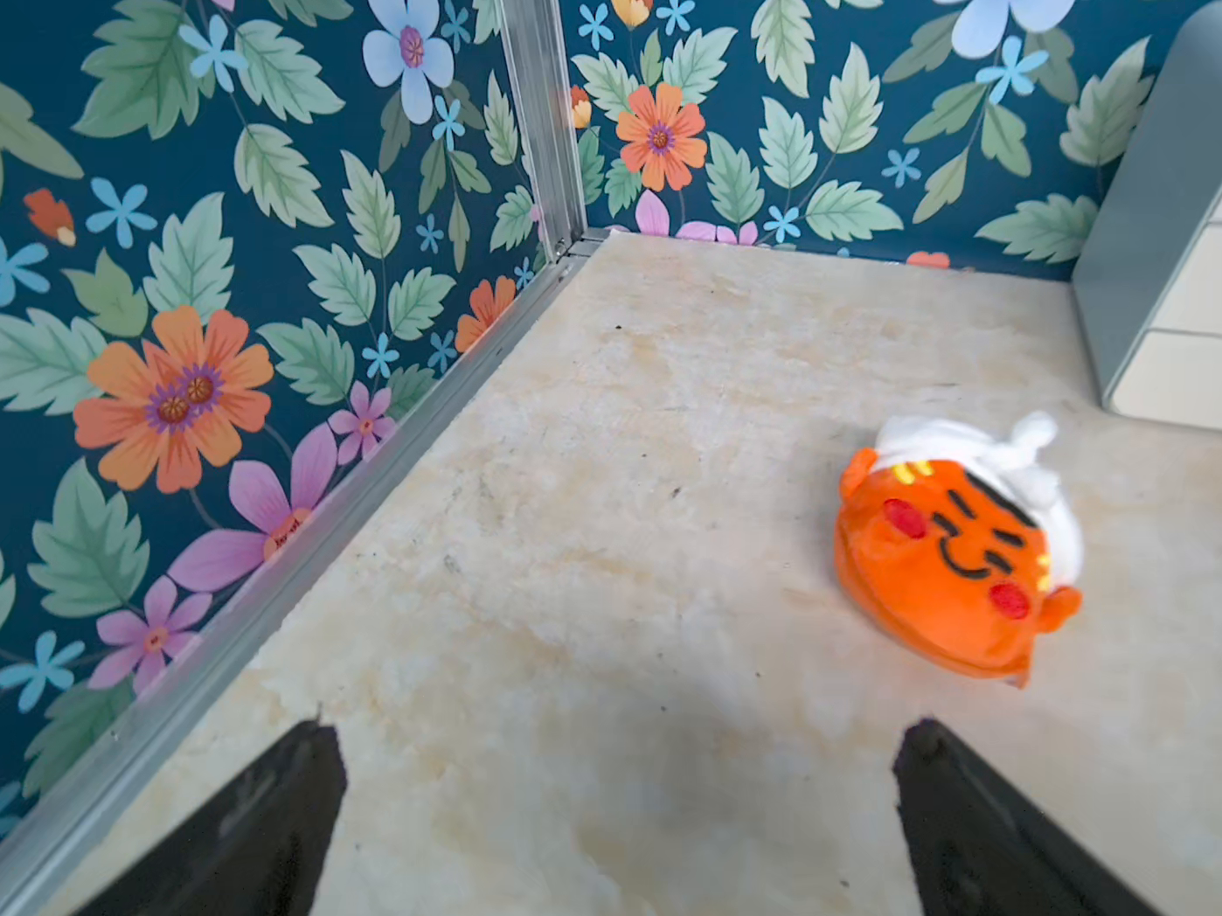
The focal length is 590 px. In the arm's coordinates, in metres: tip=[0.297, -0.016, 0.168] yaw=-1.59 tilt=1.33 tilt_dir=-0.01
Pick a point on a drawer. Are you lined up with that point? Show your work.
Drawer: pixel (1204, 381)
Spot straight below the gripper: below the image
Offset right in the image: about 0.298 m
Offset up in the image: about 0.204 m
Image right, in the arm's axes = (cos(yaw), sin(yaw)) = (cos(-1.59), sin(-1.59)) = (-0.019, -1.000)
Image up, in the arm's axes = (-sin(yaw), cos(yaw)) = (1.000, -0.019)
Move = offset right * image right + offset up * image up = 0.298 * (-0.019, -1.000) + 0.204 * (1.000, -0.019) = (0.198, -0.302) m
Goal = tip + move = (0.297, -0.016) + (0.198, -0.302) = (0.495, -0.318) m
Distance to move = sqrt(0.198^2 + (-0.302)^2) = 0.361 m
Lined up (within 0.02 m)? 0.361 >= 0.02, so no
